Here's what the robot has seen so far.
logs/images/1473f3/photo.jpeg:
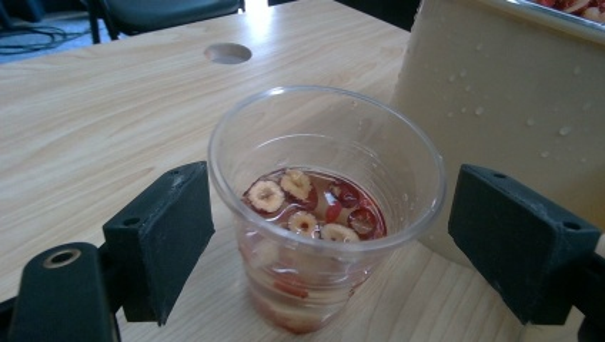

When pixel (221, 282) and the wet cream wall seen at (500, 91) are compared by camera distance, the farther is pixel (221, 282).
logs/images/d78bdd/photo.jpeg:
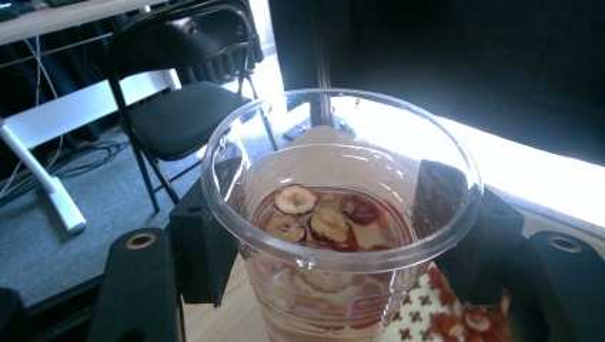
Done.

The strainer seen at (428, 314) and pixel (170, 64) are 807 mm apart.
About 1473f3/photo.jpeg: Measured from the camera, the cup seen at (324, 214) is 126 mm away.
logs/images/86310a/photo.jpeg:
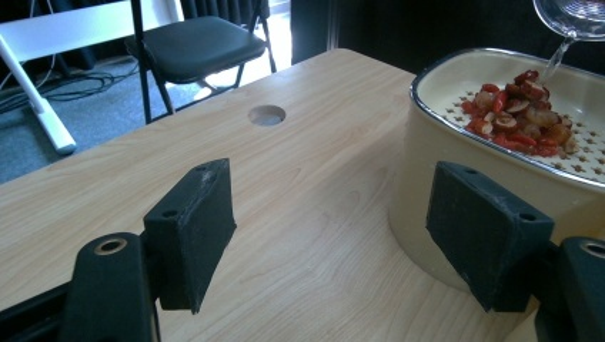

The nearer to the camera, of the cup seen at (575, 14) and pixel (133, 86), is the cup seen at (575, 14).
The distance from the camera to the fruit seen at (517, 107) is 204 mm.
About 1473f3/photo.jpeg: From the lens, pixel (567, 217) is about 67 mm away.
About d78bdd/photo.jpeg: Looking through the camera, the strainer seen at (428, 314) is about 181 mm away.
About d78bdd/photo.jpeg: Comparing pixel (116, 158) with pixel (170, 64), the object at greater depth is pixel (116, 158).
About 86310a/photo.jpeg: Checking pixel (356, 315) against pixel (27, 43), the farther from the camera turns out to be pixel (27, 43).
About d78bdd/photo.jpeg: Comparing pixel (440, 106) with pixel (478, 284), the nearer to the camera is pixel (478, 284).
